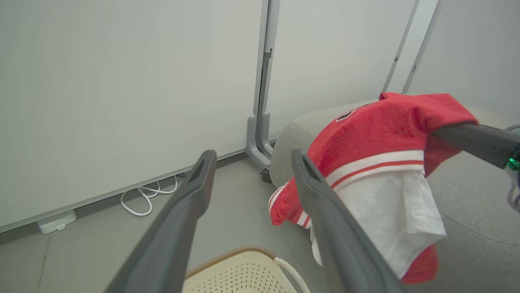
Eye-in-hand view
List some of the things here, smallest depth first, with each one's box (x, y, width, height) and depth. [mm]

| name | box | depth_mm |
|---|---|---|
| beige plastic laundry basket | [183, 246, 127, 47] | 442 |
| white partition board | [0, 0, 262, 232] | 499 |
| white partition board | [267, 0, 148, 139] | 937 |

